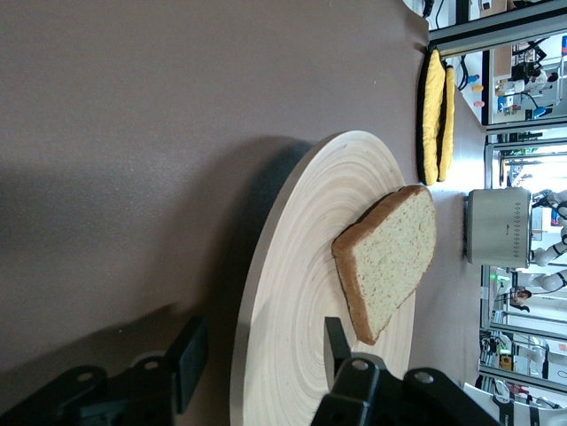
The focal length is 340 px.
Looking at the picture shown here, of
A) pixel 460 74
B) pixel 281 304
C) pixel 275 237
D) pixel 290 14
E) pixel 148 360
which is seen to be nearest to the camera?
pixel 148 360

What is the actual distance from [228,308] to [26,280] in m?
0.110

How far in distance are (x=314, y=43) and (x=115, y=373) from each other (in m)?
0.276

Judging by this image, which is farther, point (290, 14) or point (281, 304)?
point (290, 14)

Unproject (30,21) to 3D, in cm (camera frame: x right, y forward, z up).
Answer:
(-9.2, 12.3, 7.0)

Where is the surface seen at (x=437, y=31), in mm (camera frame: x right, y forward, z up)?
(270, 609, 331)

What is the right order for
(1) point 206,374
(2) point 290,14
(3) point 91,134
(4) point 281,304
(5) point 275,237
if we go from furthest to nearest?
1. (2) point 290,14
2. (4) point 281,304
3. (1) point 206,374
4. (5) point 275,237
5. (3) point 91,134

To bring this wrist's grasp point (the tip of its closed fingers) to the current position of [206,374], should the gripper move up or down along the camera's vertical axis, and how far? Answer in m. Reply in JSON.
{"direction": "down", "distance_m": 0.028}

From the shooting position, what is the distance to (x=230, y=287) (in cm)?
21.2

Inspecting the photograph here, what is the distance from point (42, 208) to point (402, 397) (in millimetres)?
141

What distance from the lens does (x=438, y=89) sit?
0.634 meters

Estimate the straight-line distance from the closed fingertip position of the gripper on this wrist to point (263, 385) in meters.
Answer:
0.048

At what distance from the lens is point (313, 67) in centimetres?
29.0

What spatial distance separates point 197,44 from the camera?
18.5 centimetres

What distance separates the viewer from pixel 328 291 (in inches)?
11.50

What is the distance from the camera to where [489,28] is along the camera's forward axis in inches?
22.24

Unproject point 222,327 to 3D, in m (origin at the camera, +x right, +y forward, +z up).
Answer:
(-0.038, 0.206, -0.067)

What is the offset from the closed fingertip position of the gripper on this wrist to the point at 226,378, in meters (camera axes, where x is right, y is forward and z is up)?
(-0.026, 0.045, -0.037)

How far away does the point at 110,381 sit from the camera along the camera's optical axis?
0.113 m

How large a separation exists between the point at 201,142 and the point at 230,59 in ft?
0.193

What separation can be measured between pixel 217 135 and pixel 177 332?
111 mm

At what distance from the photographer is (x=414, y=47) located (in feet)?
1.829

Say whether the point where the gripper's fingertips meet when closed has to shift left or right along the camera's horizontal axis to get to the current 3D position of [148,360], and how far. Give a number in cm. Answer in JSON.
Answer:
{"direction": "left", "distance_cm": 3.8}

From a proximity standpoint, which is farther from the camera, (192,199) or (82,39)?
(192,199)

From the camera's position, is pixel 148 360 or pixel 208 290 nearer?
pixel 148 360

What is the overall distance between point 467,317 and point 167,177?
4.396 feet

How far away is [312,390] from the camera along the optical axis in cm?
26.8
